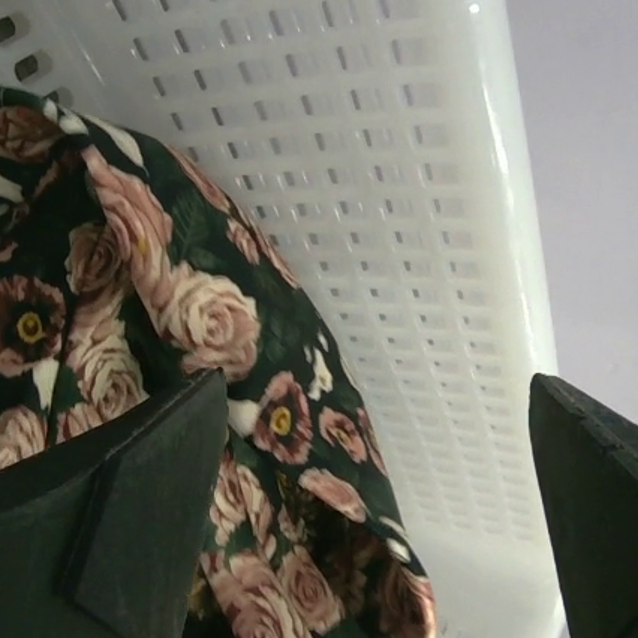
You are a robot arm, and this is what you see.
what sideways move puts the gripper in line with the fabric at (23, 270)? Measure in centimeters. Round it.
8 centimeters left

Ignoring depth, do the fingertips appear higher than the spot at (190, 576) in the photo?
yes

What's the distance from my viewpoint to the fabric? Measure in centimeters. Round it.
14 centimeters

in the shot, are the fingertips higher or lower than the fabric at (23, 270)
lower

